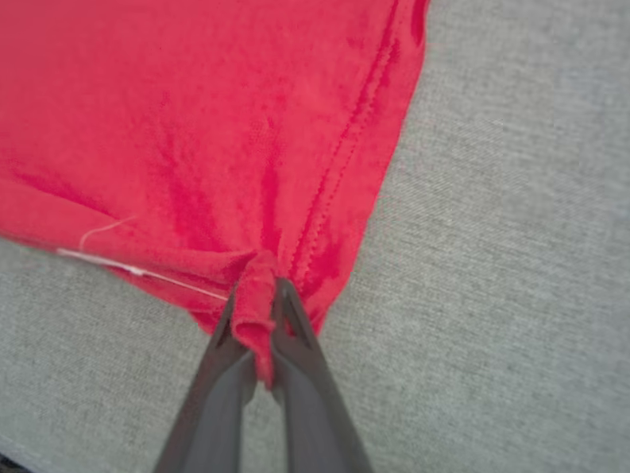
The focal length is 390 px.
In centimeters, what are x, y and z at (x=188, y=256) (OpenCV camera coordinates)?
(-4.0, 0.6, 11.9)

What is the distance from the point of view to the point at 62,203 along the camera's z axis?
0.125 m

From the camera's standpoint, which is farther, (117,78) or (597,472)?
(117,78)

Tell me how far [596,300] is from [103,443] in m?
0.158

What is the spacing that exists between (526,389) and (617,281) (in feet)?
0.132

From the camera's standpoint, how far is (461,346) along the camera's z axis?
120 millimetres

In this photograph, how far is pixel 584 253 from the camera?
125 millimetres

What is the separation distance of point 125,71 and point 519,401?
16.7 cm

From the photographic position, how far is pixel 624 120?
133mm

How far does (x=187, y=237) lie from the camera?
0.123m

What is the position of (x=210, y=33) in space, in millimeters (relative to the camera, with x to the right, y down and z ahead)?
(-37, -73, 138)

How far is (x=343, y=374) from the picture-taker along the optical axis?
0.119m

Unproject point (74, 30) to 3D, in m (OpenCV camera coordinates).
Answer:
(-0.093, -0.080, 0.139)

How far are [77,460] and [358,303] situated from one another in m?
0.110

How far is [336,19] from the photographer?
0.138 metres

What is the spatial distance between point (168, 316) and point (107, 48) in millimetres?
103

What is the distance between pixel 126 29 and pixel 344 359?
14.1cm

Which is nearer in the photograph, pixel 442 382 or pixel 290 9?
pixel 442 382

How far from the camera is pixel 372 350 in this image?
120 millimetres

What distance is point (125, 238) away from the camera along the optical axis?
0.121 m
